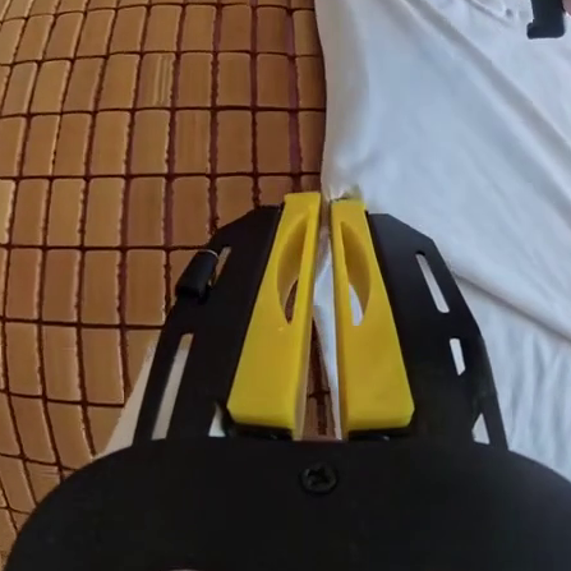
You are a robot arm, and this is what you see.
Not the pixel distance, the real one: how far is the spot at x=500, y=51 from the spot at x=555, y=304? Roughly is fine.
about 0.22 meters
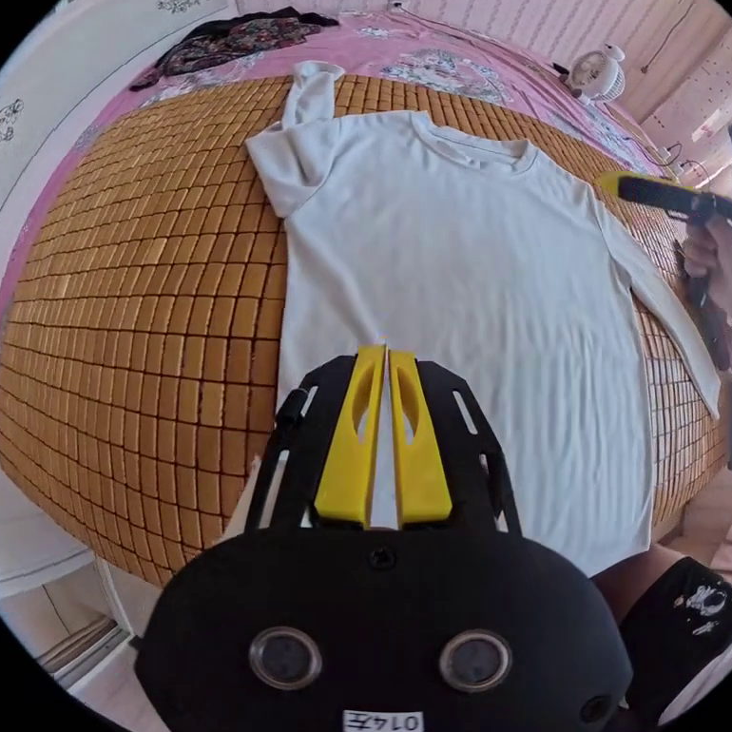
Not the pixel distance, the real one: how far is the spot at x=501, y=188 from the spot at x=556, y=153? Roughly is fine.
about 0.27 meters
